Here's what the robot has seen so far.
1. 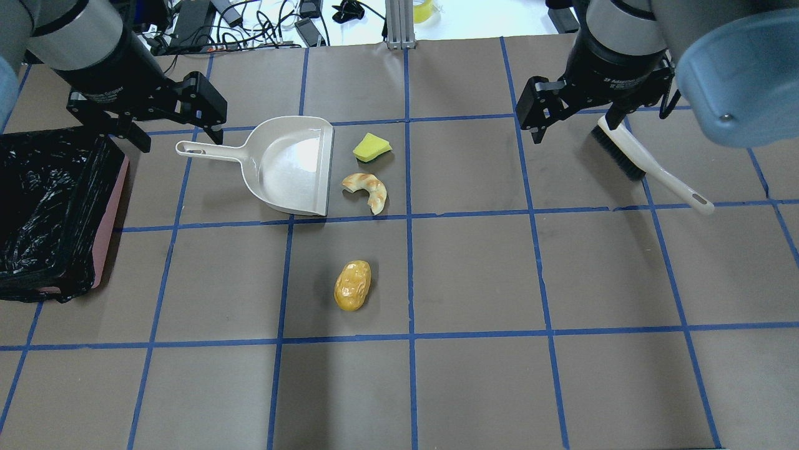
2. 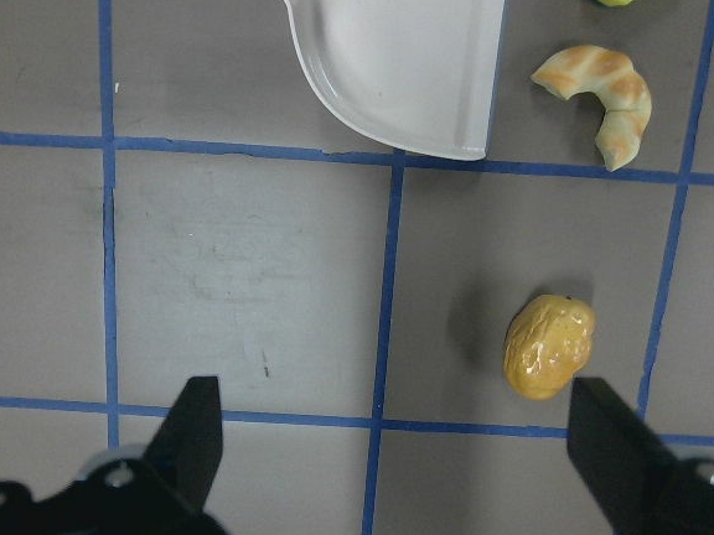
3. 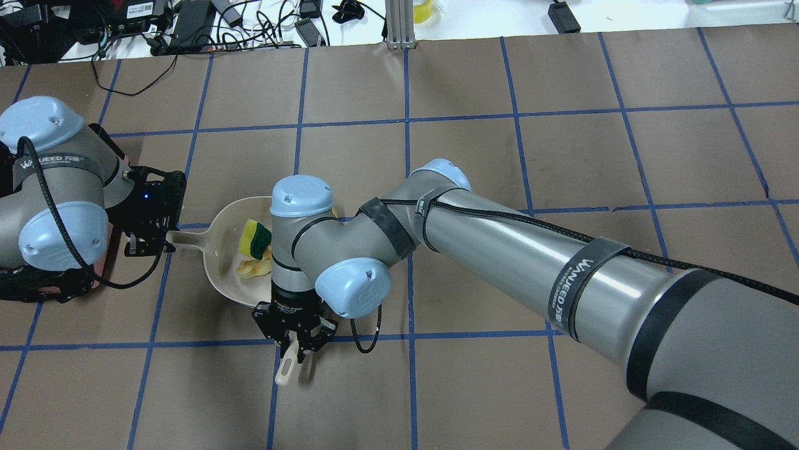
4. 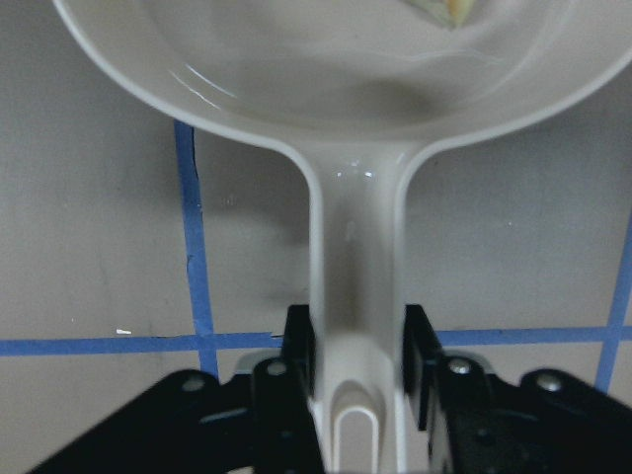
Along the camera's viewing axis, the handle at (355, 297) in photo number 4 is 0.15 m out.
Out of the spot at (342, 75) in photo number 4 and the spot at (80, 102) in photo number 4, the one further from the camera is the spot at (80, 102) in photo number 4.
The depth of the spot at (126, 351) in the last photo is 0.25 m.
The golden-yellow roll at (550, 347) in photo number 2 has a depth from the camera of 0.46 m.
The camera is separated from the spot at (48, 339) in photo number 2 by 0.49 m.
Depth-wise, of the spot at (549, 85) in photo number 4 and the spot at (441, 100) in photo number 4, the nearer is the spot at (549, 85) in photo number 4.
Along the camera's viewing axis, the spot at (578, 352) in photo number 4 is 0.26 m out.
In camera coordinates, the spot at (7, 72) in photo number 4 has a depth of 0.22 m.
